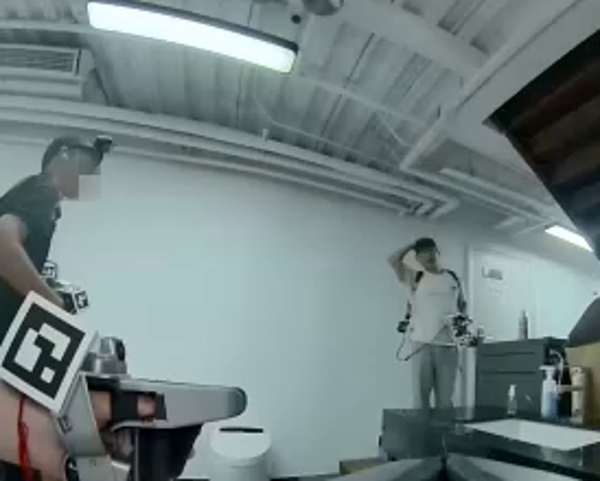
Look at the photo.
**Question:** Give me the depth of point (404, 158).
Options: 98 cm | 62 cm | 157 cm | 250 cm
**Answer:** 250 cm

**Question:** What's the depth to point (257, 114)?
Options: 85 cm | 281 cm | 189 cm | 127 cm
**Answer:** 281 cm

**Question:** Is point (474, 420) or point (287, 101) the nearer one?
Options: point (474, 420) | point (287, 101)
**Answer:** point (474, 420)

